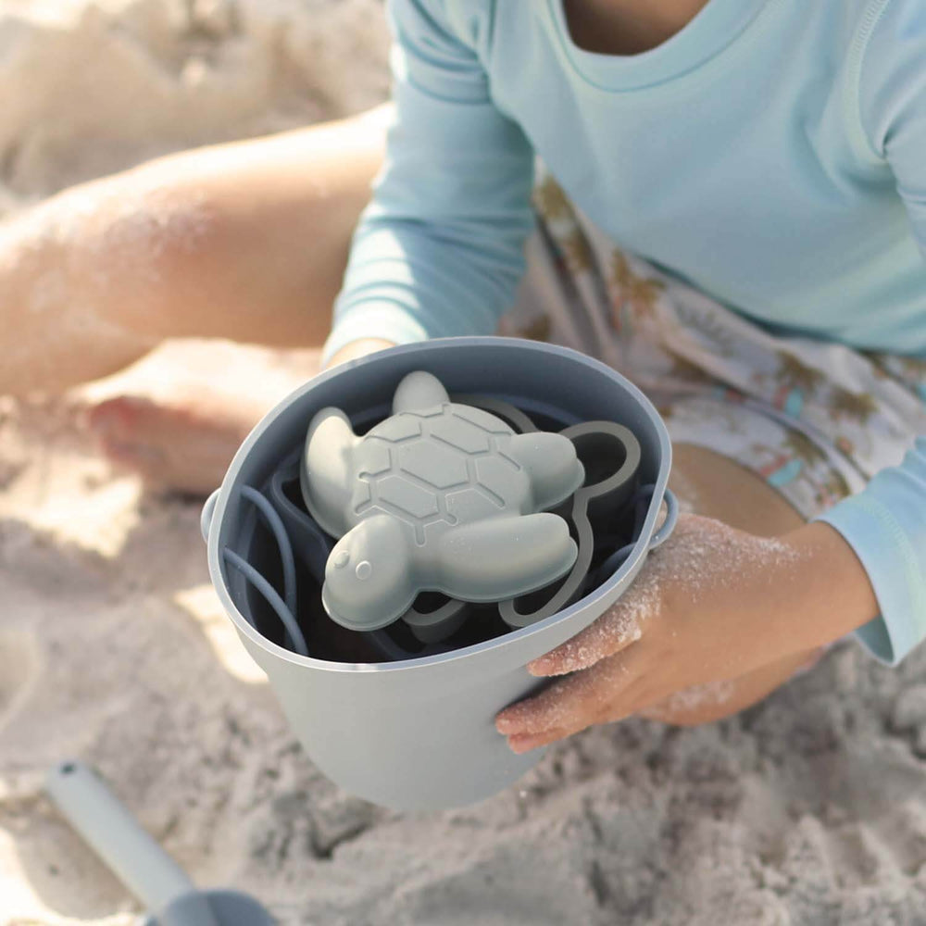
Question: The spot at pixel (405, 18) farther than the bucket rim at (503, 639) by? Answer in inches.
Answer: 9.4

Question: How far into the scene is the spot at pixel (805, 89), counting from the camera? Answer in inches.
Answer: 27.6

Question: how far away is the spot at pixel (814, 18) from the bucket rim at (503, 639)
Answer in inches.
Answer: 11.8

